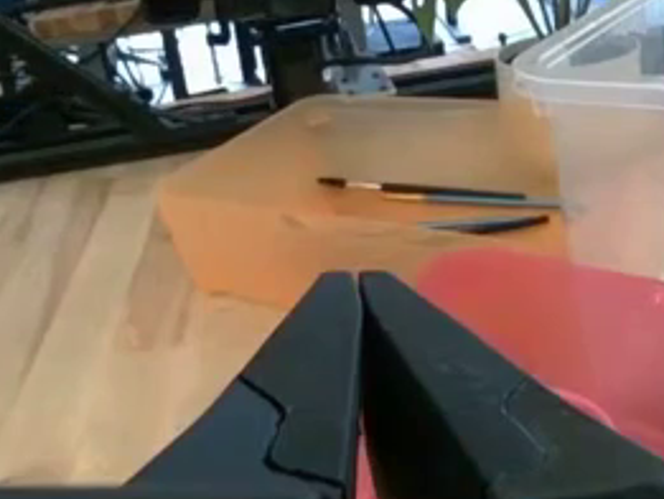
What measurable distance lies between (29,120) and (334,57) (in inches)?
12.60

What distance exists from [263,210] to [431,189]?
0.178 meters

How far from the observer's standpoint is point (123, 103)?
74.5 cm

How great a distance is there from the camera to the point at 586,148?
315 mm

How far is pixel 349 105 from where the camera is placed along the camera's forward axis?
61.8 cm

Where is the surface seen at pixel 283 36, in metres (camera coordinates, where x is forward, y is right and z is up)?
(0.713, -0.043, 0.186)

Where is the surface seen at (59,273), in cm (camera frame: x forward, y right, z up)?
(56.6, -18.8, -1.6)

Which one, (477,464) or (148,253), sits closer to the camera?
(477,464)

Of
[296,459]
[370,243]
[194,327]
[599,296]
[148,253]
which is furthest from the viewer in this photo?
[148,253]

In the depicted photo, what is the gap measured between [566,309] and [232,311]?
0.670 feet

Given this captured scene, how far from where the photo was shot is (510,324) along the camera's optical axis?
0.374 meters

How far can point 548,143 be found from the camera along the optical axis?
1.808 ft

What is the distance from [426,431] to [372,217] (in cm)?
50.0

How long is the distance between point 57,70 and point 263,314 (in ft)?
1.231

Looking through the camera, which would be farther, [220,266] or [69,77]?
[69,77]

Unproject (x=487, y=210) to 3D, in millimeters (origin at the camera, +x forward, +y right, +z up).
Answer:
(555, 102, 27)

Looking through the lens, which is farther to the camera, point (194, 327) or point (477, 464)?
point (194, 327)

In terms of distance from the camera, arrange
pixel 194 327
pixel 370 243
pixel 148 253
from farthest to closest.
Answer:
pixel 148 253
pixel 194 327
pixel 370 243

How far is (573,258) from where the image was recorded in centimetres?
35.6

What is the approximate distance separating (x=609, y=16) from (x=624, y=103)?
0.103 metres

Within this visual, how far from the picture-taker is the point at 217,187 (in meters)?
0.536

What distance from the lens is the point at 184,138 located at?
0.755 meters

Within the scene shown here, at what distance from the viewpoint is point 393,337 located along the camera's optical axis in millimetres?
87
